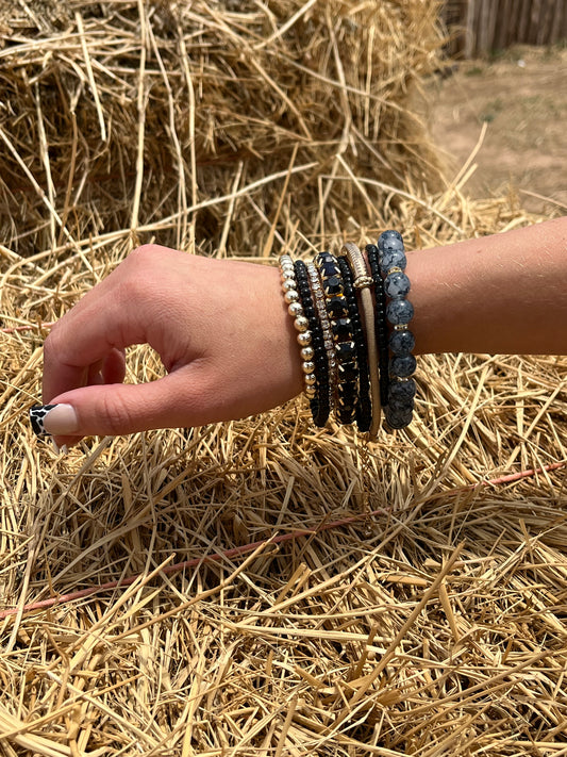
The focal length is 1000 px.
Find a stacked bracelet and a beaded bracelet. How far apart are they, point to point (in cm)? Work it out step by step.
Stacked bracelet: at (354, 333), depth ~ 35.1 cm
Beaded bracelet: at (399, 329), depth ~ 34.6 cm
Difference across the image ~ 1.5 cm
Depth difference = 35.1 - 34.6 = 0.5 cm
Straight-line distance = sqrt(difference across the image**2 + depth difference**2) = sqrt(1.5**2 + 0.5**2) = 1.6 cm
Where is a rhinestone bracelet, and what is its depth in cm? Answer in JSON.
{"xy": [324, 331], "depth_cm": 34.7}
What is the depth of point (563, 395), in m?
0.444
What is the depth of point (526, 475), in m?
0.407
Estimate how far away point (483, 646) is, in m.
0.344
